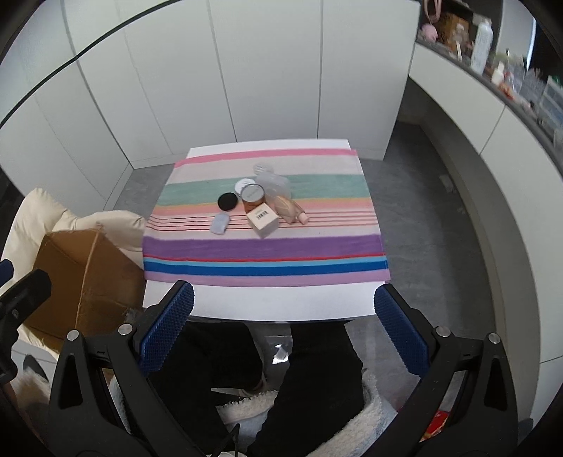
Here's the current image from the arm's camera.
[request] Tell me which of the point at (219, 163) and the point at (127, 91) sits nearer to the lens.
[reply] the point at (219, 163)
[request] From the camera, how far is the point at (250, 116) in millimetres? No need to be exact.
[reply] 1049 millimetres
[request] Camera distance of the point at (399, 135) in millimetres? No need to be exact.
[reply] 1416 millimetres
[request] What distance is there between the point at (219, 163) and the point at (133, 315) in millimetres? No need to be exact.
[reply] 500 millimetres
